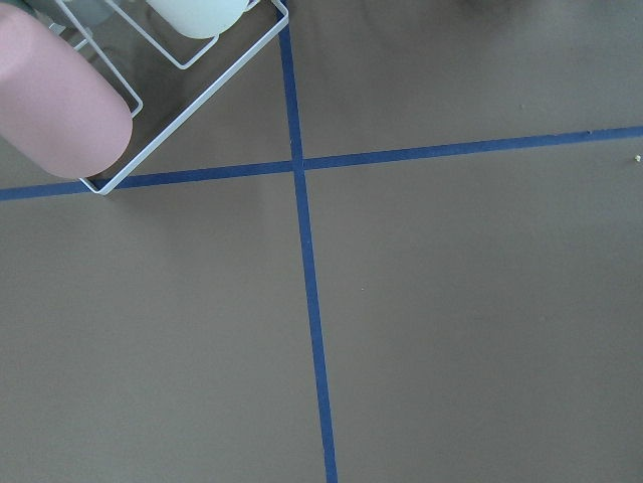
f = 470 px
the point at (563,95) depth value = 42.1 cm.
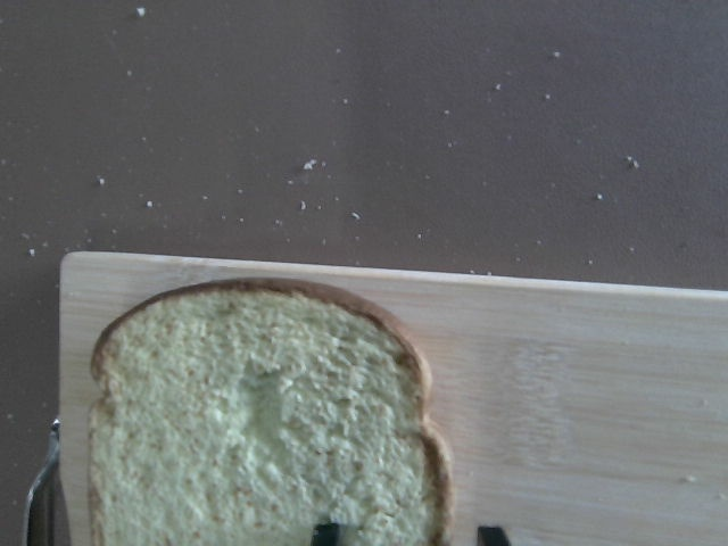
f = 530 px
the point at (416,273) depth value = 16.6 cm.
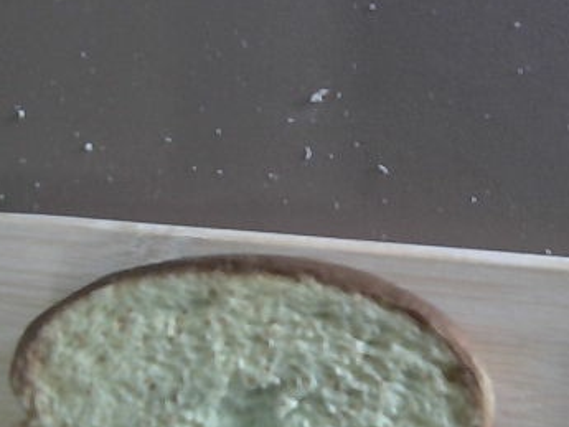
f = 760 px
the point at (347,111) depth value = 18.5 cm.
